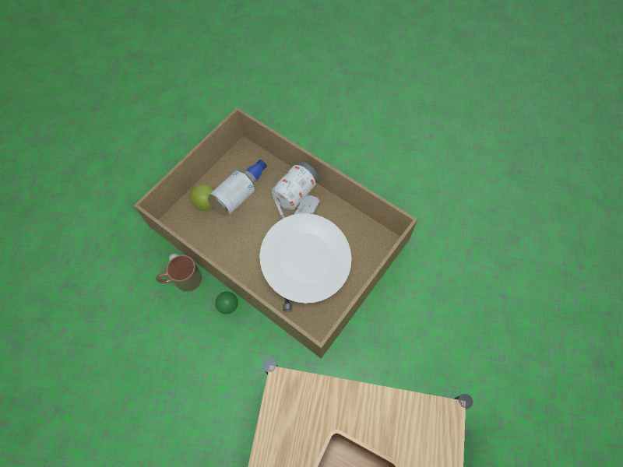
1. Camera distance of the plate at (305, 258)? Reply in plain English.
The plate at (305, 258) appears at a camera distance of 115.7 centimeters.
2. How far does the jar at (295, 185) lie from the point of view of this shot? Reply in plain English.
Looking through the camera, the jar at (295, 185) is about 123.4 centimeters away.
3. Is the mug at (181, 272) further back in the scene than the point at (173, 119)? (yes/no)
no
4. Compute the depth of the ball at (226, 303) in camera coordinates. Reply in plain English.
The depth of the ball at (226, 303) is 115.9 centimeters.
